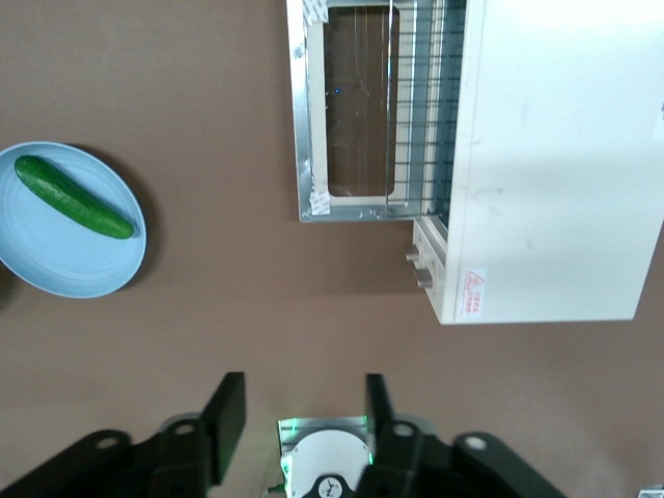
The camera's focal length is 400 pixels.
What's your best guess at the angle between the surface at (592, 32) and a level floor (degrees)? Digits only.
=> 1
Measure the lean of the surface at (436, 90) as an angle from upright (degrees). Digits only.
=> 67
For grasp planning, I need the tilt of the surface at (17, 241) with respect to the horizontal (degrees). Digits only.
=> 20
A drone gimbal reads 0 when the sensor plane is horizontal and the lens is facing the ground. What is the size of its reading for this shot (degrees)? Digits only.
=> 22
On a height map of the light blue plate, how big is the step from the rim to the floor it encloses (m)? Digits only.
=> 0.015
